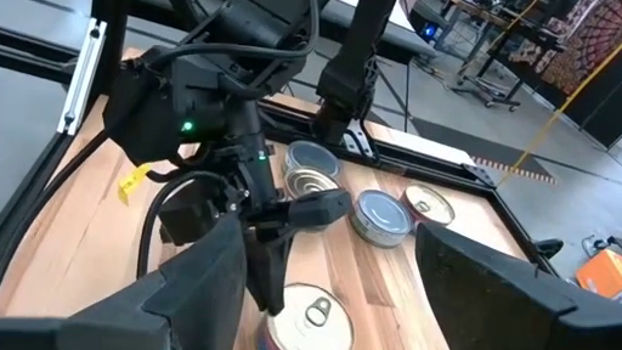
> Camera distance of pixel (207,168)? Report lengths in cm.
30.7 cm.
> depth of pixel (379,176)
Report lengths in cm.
69.2 cm.
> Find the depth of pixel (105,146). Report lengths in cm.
48.1 cm.
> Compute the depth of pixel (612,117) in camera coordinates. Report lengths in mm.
5374 mm.
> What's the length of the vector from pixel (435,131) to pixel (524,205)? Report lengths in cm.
92.4 cm.
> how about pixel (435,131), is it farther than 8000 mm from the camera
No.
